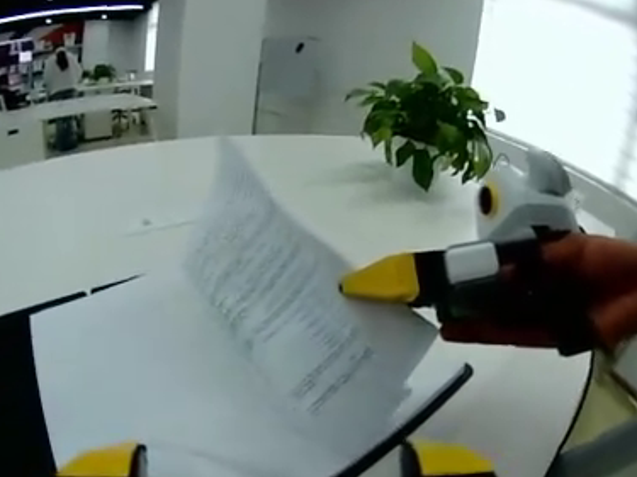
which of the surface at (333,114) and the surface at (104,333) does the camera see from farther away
surface at (333,114)
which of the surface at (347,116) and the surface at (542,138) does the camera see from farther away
surface at (347,116)
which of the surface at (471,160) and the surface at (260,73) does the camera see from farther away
surface at (260,73)
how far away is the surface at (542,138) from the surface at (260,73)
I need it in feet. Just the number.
9
